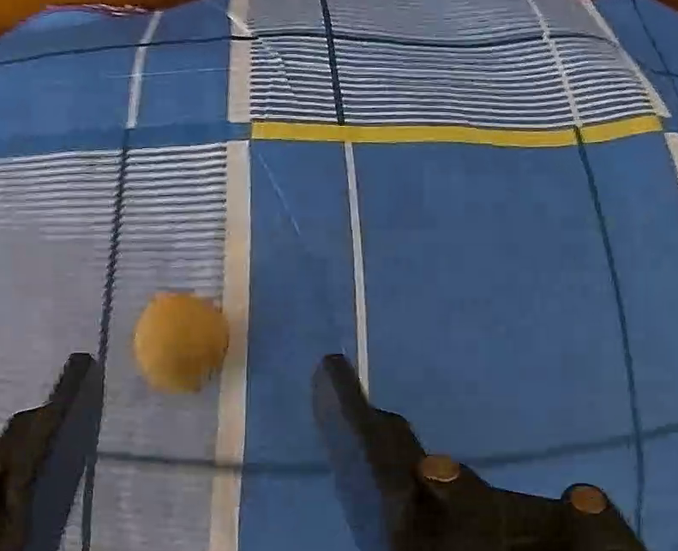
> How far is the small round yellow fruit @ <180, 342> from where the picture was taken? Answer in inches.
5.3 in
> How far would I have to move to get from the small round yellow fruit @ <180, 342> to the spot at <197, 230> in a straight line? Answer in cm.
4.3 cm
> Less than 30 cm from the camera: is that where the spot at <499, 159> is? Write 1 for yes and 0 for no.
1
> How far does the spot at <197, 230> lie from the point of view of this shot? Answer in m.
0.162 m
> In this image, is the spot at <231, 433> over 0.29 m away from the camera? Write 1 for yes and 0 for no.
0
